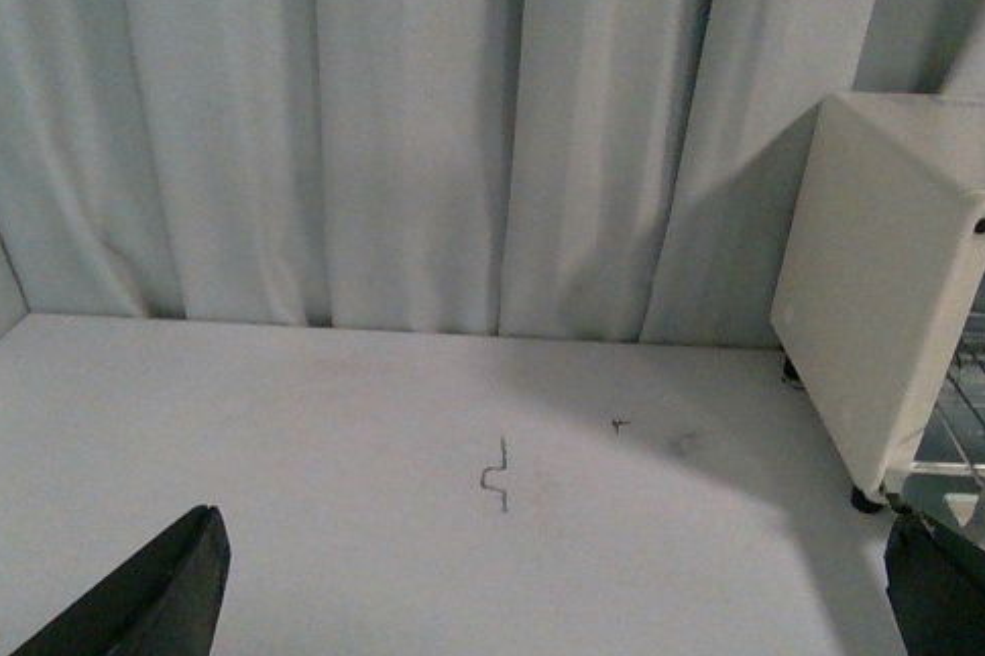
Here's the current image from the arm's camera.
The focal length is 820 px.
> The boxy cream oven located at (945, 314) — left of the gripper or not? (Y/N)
N
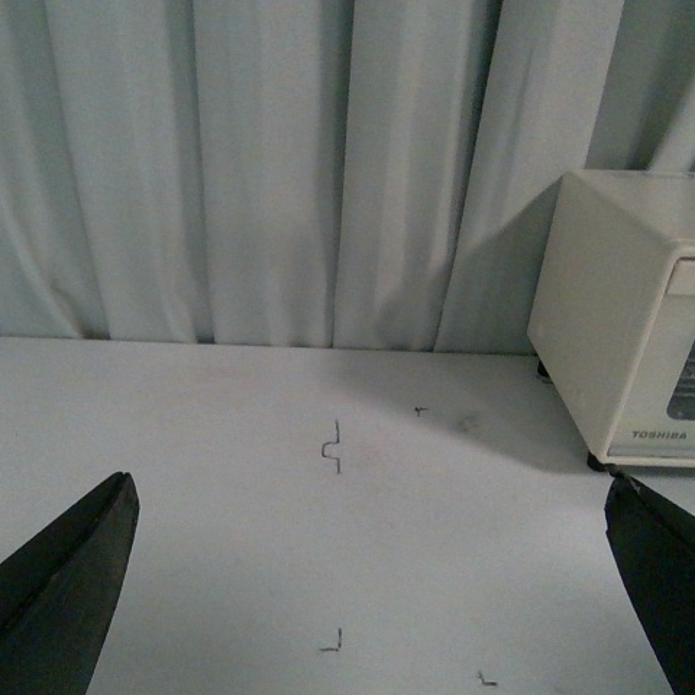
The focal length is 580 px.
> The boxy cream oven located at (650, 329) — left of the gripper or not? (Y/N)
N
